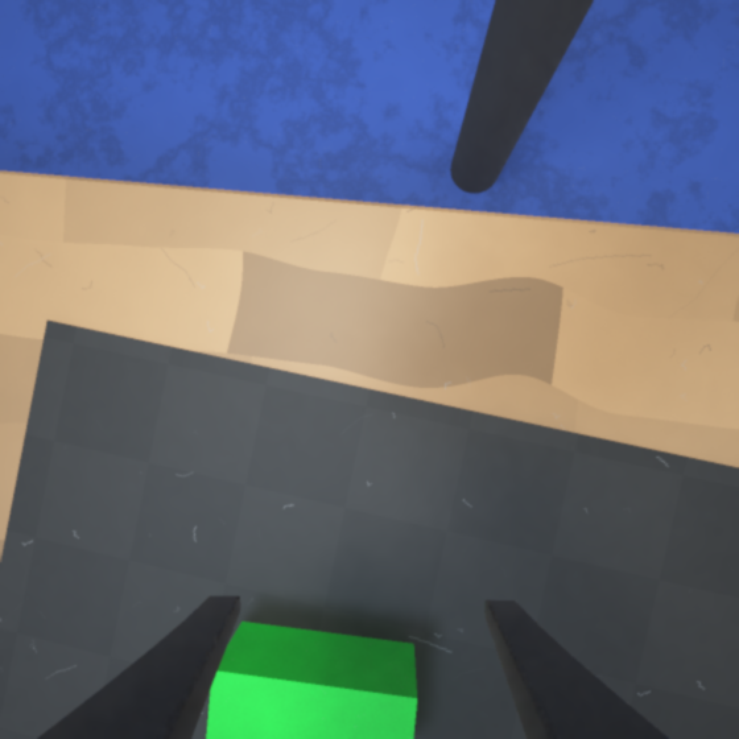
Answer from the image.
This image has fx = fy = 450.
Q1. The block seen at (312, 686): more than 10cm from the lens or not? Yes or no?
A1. yes

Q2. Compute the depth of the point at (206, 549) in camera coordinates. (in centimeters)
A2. Maybe 18.7cm.

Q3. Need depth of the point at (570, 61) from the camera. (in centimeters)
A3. Roughly 82.1cm.

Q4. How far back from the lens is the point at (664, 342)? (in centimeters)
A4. 17.6cm from the camera.

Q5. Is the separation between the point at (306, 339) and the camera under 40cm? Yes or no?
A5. yes

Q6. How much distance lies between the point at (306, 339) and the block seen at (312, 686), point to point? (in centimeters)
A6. Straight line: 12.4cm.

